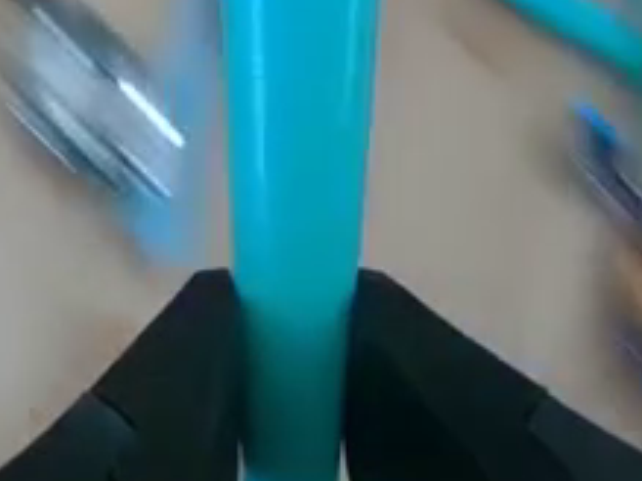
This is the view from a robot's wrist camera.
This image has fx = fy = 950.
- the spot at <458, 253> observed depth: 33 cm.
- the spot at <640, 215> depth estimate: 38 cm.
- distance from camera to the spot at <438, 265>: 33 cm.
